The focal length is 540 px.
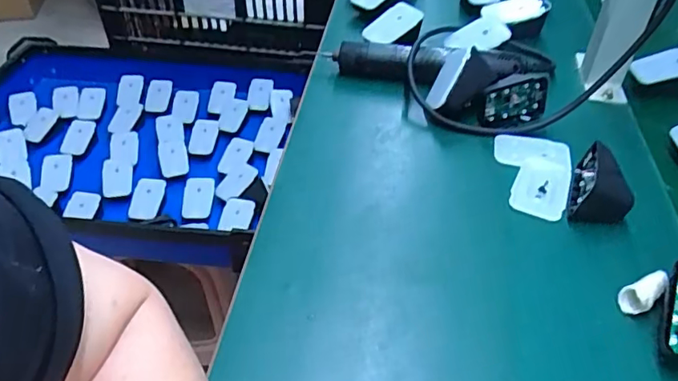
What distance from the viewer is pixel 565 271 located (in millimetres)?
413

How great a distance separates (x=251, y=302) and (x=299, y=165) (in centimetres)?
15.5

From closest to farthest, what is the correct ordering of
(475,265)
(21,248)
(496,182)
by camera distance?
(21,248)
(475,265)
(496,182)

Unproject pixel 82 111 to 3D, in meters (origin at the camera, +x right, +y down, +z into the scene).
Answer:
(-0.479, -0.148, 1.013)

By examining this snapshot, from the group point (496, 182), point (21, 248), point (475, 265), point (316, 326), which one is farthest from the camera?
point (496, 182)

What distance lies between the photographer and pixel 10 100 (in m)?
0.966

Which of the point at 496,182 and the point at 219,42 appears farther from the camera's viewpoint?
the point at 219,42

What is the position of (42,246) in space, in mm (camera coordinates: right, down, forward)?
(-128, 24, 233)

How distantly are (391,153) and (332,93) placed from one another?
11.9cm

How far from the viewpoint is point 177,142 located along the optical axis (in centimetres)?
89.9

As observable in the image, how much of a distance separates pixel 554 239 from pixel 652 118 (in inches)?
9.87

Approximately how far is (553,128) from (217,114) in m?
0.631

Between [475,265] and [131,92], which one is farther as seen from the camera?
[131,92]

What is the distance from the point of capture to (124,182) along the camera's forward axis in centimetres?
84.6

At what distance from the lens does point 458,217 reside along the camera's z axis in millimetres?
450

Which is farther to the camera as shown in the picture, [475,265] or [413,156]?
[413,156]

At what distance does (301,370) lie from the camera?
353 mm

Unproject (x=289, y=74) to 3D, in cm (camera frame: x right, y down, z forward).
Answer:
(-9.2, -21.6, 101.0)

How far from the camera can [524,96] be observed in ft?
1.753

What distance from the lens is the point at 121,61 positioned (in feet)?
3.351

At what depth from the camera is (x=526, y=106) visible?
1.772 ft

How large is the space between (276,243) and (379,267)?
0.084m

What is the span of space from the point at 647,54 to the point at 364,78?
31.0cm
